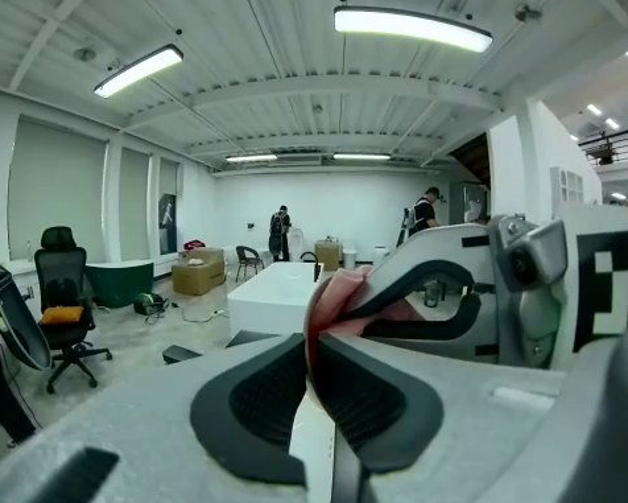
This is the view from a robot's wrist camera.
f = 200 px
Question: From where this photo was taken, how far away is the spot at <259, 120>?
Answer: About 2.88 m

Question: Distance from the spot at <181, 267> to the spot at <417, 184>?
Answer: About 5.45 m

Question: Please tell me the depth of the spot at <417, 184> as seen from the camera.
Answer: About 4.58 m

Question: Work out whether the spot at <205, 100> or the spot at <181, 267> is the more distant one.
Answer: The spot at <181, 267>

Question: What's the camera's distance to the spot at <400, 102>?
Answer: About 2.26 m

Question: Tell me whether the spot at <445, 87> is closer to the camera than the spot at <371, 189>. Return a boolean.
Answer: True

